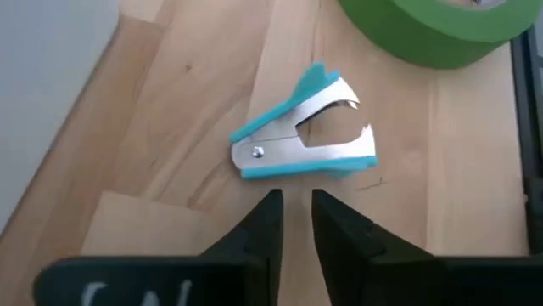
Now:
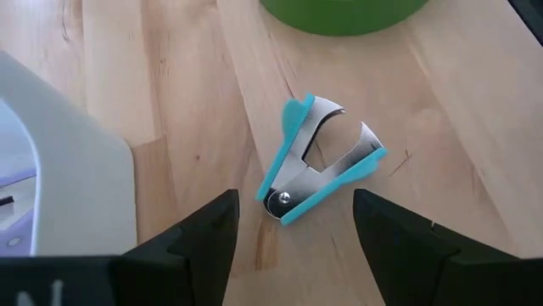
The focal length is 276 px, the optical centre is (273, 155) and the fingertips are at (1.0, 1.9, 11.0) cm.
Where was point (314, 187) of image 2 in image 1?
[292, 158]
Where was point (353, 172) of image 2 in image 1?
[338, 162]
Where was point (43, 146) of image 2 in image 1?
out of view
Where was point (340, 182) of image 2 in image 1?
[320, 165]
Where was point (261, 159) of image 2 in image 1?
[251, 106]
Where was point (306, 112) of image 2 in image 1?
[326, 85]
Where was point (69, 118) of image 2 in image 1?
out of view
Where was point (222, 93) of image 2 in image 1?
[248, 25]
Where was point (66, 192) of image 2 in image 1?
out of view
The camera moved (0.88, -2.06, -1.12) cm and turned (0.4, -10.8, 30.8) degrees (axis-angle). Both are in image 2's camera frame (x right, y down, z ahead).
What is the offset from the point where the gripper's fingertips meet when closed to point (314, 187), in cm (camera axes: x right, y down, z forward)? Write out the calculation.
In image 1: (292, 158)
Lens distortion: small
With the camera's turn undone = (292, 158) rotated by (-0.4, 10.8, -30.8) degrees = (342, 136)
Disparity in y = 136 − 187 = -51 px
Pixels from centre = 136 − 155 = -19 px
Depth = (focal length × move down − pixels from centre × move ahead) / disparity = (276 × (-2.06) − (-19) × (-1.12)) / (-51) = (-568.56 − 21.28) / (-51) = -589.84 / (-51) = 11.6 cm
Right of the camera = (x − centre x) × depth / focal length = (314 − 273) × 11.6 / 276 = 1.7 cm
Down from the camera = (y − centre y) × depth / focal length = (187 − 155) × 11.6 / 276 = 1.3 cm
Offset = (right, down, depth) − fingertips = (1.7, 1.3, 11.6) − (1.0, 1.9, 11.0) = (0.7, -0.6, 0.6) cm
Between the fingers? maybe
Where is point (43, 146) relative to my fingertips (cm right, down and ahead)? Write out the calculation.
In image 1: out of view, so can't triangulate
Depth ≈ 9.2 cm
Right of the camera = (x − centre x) × depth / focal length = (43 − 273) × 9.2 / 276 = -7.7 cm
Down from the camera = (y − centre y) × depth / focal length = (146 − 155) × 9.2 / 276 = -0.3 cm
Offset = (right, down, depth) − fingertips = (-7.7, -0.3, 9.2) − (1.0, 1.9, 11.0) = (-8.7, -2.2, -1.8) cm
Between the fingers? no
